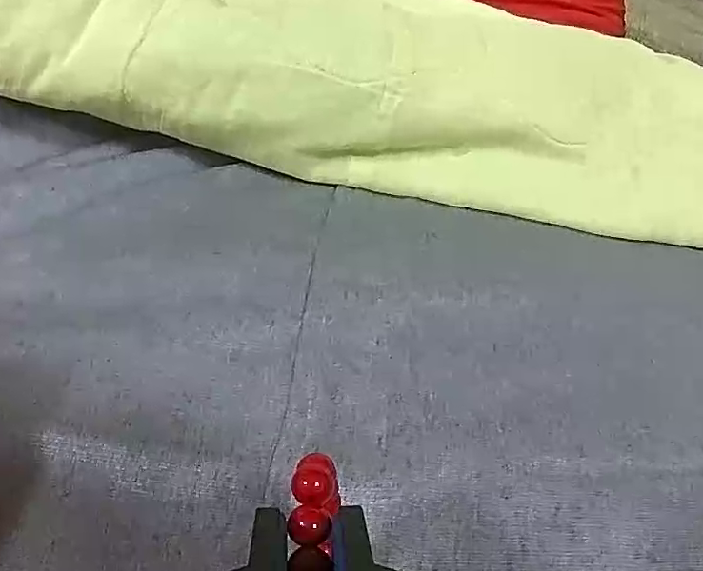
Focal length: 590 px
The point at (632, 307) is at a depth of 288 millimetres.
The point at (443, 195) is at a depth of 352 millimetres.
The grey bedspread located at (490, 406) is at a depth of 219 millimetres.
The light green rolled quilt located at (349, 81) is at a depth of 322 millimetres.
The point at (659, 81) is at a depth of 403 millimetres.
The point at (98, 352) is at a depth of 220 millimetres.
